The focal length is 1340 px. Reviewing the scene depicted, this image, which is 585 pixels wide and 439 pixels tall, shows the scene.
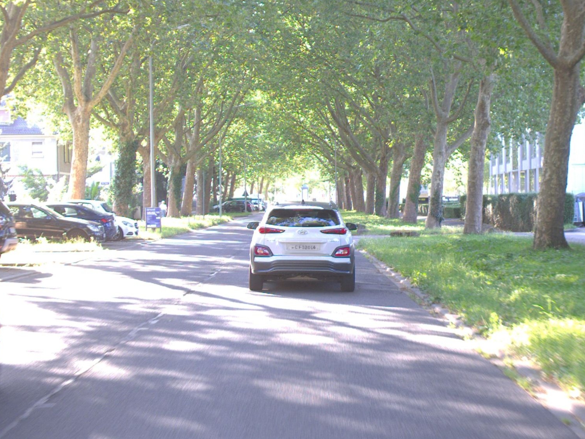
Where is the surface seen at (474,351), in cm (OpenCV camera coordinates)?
(189, 136, 1389)

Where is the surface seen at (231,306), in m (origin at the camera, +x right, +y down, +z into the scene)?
(-0.89, 1.26, 19.60)

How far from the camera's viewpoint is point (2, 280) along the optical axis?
1069 cm

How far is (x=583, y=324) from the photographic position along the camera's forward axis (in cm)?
1484

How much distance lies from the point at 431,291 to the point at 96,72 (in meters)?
36.7

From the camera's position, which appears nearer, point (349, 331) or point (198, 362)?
point (198, 362)

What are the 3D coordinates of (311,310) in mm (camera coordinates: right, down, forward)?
(275, 1288, 19079)

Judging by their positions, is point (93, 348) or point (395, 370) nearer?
point (395, 370)

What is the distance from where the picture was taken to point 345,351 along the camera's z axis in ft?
45.1

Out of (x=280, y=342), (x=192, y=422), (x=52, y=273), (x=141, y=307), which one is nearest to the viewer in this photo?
(x=192, y=422)

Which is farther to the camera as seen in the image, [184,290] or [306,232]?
[184,290]

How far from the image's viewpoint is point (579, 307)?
17103mm

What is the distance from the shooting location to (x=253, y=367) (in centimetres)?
1229

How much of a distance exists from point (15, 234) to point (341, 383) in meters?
19.5

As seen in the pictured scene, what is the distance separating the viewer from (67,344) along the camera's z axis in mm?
14451

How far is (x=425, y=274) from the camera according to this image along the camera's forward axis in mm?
25970

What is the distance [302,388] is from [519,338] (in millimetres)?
4356

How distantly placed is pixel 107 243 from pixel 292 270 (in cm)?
2011

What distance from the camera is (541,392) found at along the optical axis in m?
11.0

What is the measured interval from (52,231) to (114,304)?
23219 mm

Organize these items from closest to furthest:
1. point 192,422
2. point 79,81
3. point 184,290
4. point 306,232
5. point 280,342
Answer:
1. point 192,422
2. point 280,342
3. point 306,232
4. point 184,290
5. point 79,81

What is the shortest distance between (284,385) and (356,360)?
1.90m

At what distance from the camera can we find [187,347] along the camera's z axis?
1395 centimetres
